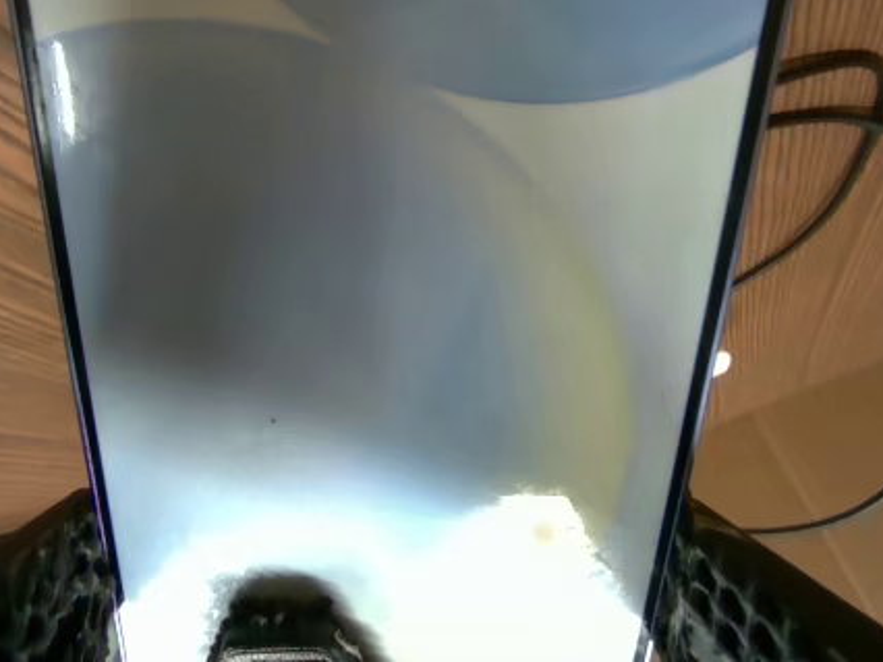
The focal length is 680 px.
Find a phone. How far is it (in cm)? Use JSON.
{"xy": [399, 123], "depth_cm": 6.8}
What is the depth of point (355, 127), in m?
0.07
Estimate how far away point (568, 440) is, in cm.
8.0
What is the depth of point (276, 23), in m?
0.07
